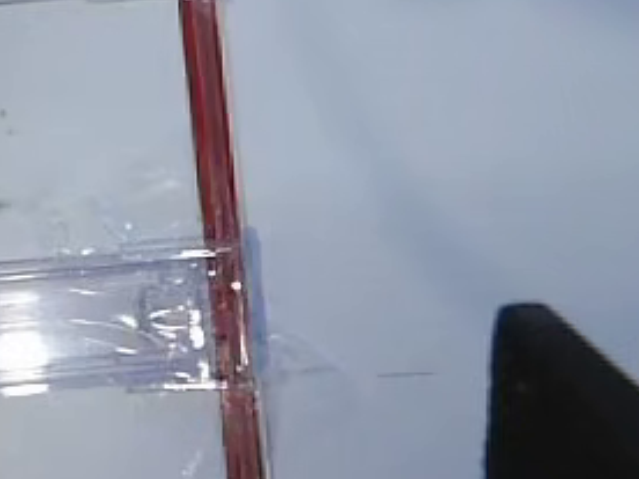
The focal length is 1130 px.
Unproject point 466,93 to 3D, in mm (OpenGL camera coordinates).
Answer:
(40, 40, -308)

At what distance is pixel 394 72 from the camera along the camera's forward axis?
307mm

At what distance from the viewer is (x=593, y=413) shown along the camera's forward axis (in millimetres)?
98

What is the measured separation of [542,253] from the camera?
1.038 ft

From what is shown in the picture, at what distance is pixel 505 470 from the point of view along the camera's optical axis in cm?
11.9

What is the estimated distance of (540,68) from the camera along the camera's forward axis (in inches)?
12.09

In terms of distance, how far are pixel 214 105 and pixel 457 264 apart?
80 mm

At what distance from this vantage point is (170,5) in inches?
11.92

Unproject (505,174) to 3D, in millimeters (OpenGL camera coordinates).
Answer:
(50, 18, -312)

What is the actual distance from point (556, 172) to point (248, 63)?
0.290ft

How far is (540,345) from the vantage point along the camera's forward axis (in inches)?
4.30

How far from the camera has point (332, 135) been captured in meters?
0.310

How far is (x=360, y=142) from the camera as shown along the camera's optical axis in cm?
31.0

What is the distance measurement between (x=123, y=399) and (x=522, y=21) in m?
0.151

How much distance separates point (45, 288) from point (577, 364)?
23.3 cm

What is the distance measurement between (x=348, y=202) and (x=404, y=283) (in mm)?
27

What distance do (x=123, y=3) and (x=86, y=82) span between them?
24mm

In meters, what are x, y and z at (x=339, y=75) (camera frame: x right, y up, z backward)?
(0.006, 0.045, -0.307)
